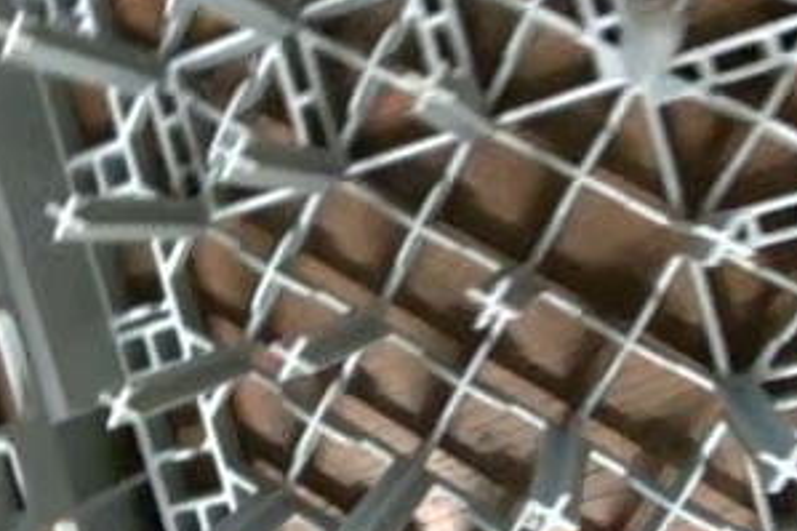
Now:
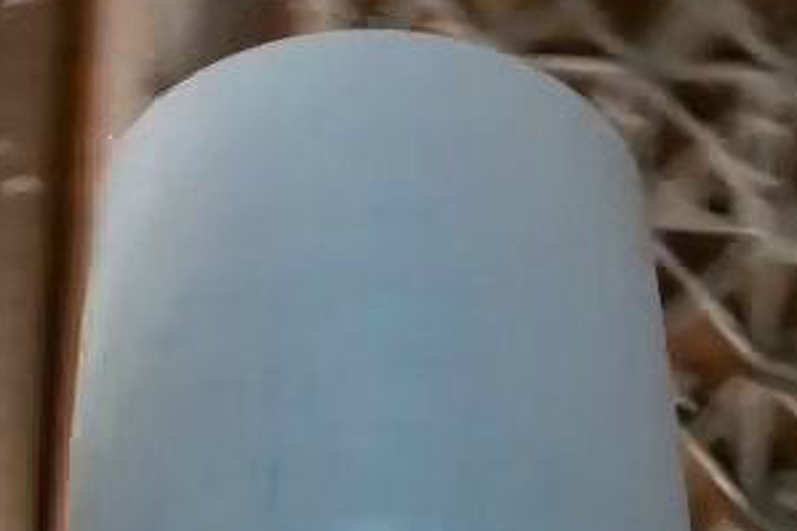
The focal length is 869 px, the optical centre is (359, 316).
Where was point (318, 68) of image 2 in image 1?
moved
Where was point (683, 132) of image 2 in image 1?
[502, 8]
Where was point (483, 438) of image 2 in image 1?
out of view
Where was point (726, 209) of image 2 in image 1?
[580, 72]
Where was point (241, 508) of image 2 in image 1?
out of view
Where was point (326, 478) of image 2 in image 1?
out of view
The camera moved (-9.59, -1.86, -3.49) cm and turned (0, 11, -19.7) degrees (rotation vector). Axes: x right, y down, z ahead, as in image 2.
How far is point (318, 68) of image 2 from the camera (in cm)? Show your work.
Match in image 1: it moved, so can't triangulate
Depth ≈ 8.4 cm
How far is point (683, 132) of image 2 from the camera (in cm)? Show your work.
Match in image 1: (502, 8)
Lens distortion: small
With the camera's turn undone = (502, 8) rotated by (0, -11, 19.7) degrees = (430, 52)
Disparity in x = 430 - 683 = -253 px
Pixels from centre = 430 - 359 = 71 px
Depth = (focal length * move right - pixels from centre * move ahead) / disparity = (869 * (-9.59) - 71 * (-3.49)) / (-253) = (-8333.71 - (-247.79)) / (-253) = -8085.92 / (-253) = 32.0 cm
